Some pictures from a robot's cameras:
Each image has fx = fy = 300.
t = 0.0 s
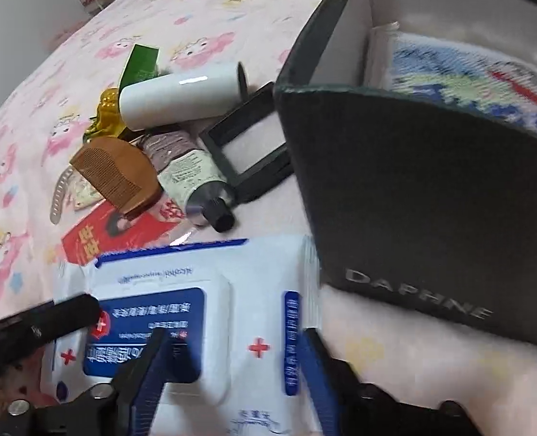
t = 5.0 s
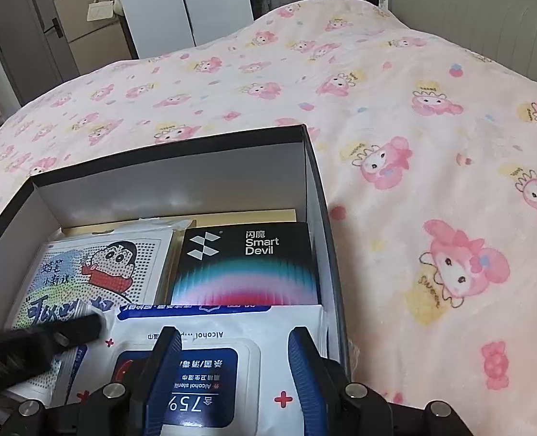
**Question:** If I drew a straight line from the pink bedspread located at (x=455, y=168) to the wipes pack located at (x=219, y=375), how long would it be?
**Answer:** 292 mm

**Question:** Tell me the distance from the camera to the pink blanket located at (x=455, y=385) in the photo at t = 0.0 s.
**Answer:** 96 mm

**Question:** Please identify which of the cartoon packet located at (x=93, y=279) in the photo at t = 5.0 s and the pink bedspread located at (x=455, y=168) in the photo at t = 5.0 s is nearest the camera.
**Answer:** the cartoon packet

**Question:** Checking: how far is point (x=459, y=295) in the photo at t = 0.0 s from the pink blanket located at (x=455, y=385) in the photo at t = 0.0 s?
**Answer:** 43 mm

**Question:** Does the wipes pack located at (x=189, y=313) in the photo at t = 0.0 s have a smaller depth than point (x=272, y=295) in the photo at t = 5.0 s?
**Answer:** yes

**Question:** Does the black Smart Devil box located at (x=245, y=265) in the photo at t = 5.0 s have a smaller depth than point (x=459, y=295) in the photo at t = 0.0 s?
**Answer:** no

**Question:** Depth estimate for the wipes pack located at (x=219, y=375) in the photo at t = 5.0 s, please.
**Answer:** 130 mm

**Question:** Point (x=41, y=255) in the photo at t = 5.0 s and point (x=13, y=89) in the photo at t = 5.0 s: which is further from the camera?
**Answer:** point (x=13, y=89) in the photo at t = 5.0 s

